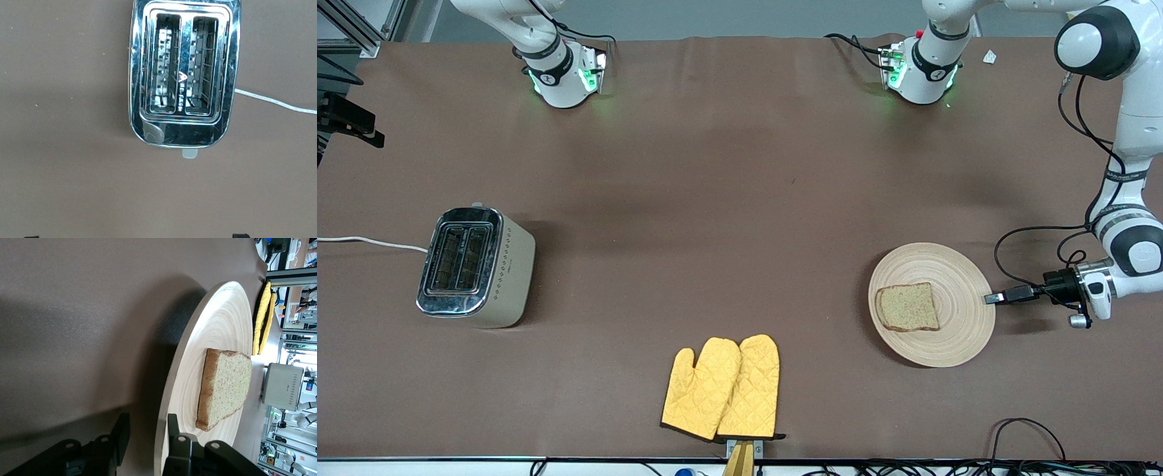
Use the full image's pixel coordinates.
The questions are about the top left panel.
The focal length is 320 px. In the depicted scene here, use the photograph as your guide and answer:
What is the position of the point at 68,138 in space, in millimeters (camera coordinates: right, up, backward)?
(-188, -41, -672)

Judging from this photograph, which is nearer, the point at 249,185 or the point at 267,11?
the point at 267,11

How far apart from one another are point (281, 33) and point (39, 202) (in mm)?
613

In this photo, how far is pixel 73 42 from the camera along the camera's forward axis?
2.066 feet

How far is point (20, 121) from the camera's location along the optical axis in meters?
0.663

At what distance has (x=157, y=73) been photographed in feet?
1.571

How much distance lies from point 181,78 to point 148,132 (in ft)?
0.306

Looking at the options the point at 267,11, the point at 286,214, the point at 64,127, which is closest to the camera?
the point at 267,11

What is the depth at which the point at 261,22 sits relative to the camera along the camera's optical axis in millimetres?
624

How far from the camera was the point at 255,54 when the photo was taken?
63.7 centimetres

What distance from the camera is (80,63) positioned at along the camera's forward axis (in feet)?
2.095

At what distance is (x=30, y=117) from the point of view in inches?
26.01

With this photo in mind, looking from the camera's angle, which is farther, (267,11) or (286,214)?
(286,214)

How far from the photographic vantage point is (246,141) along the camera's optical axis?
2.219ft

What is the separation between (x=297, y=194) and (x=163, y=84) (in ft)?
1.408

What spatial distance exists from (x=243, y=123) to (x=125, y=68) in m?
0.267

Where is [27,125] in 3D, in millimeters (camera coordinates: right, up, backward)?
(-269, -13, -665)
